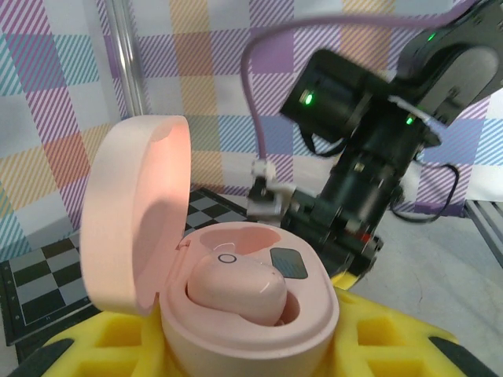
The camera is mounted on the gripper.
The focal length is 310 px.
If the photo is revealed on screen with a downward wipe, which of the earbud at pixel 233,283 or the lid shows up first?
The lid
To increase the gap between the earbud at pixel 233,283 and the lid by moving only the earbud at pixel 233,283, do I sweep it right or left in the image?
Right
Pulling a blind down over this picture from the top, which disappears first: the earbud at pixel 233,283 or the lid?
The lid
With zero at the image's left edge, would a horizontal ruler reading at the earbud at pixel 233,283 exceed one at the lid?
Yes
